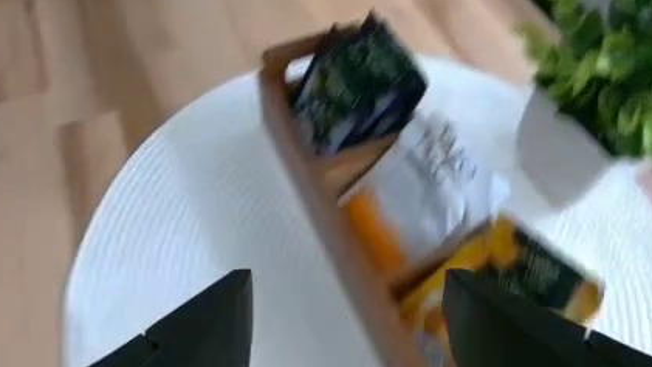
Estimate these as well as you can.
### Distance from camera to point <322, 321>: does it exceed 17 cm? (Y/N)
Y

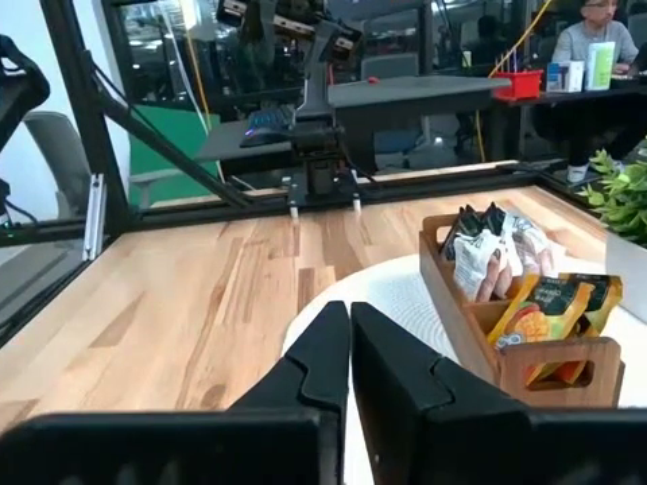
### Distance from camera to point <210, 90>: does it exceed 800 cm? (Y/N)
N

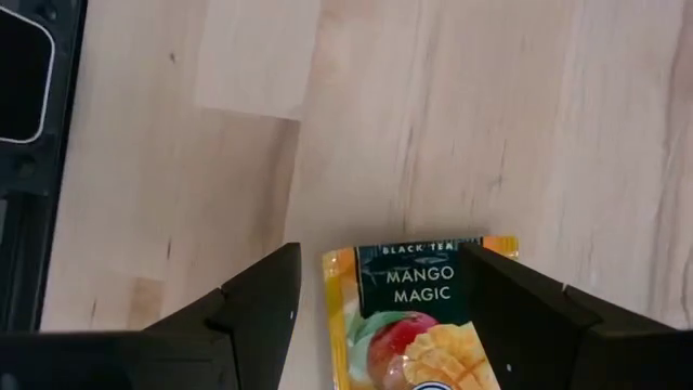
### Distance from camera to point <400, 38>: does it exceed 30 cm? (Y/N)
N

